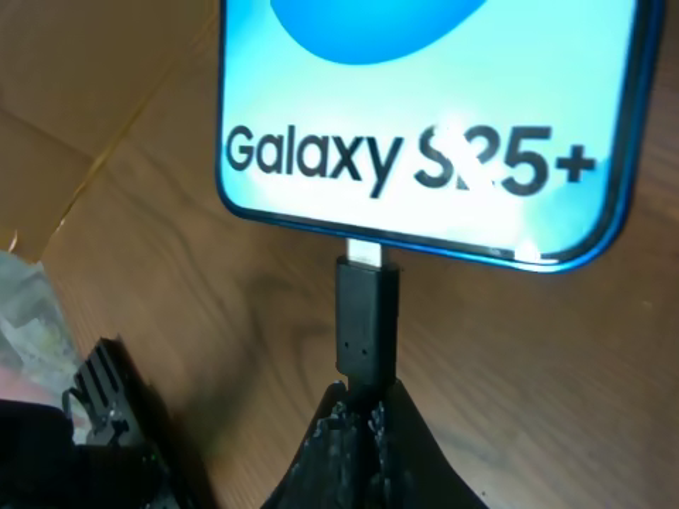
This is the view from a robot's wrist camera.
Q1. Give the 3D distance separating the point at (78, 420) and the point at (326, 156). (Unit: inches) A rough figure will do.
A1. They're about 22 in apart.

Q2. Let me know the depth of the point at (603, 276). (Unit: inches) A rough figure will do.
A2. 11 in or so.

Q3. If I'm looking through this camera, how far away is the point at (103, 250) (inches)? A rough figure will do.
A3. 27 in, roughly.

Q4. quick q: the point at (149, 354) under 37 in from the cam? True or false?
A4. True.

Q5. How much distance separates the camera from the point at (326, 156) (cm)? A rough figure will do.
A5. Somewhere near 8 cm.

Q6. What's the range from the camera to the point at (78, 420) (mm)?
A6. Approximately 505 mm.

